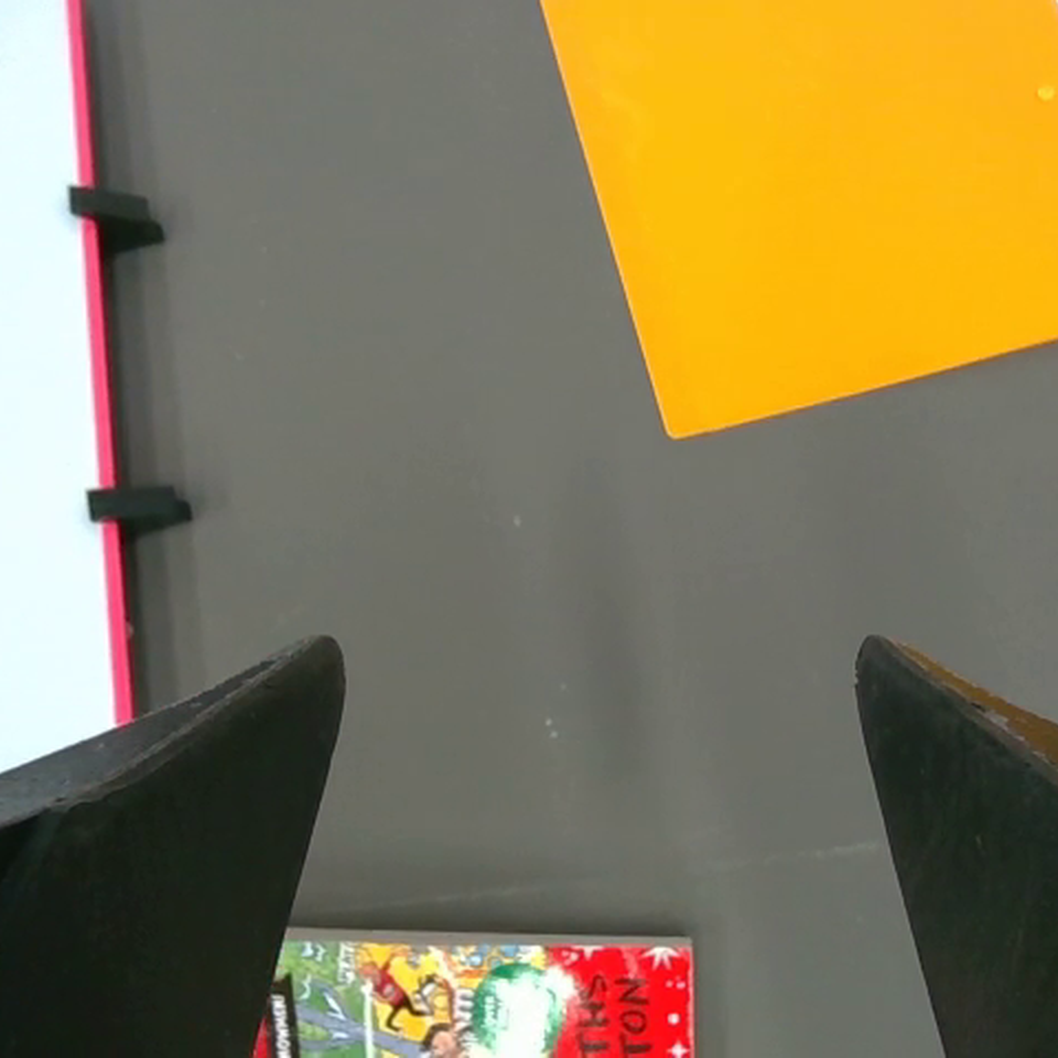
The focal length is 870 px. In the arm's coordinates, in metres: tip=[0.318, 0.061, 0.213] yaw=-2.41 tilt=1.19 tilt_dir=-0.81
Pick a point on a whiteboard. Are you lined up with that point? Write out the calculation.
Whiteboard: at (18, 583)
Spot straight below the gripper: (636, 746)
Error right in the picture ≈ -0.227 m
Error up in the picture ≈ 0.054 m
Picture right, in the arm's axes = (cos(yaw), sin(yaw)) = (cos(-2.41), sin(-2.41)) = (-0.744, -0.668)
Picture up, in the arm's axes = (-sin(yaw), cos(yaw)) = (0.668, -0.744)
Move = error right × picture right + error up × picture up = -0.227 × (-0.744, -0.668) + 0.054 × (0.668, -0.744) = (0.205, 0.111) m
Goal = tip + move = (0.318, 0.061) + (0.205, 0.111) = (0.523, 0.172) m
Distance to move = √(0.205² + 0.111²) = 0.233 m
Lined up (within 0.02 m)? 0.233 ≥ 0.02, so no
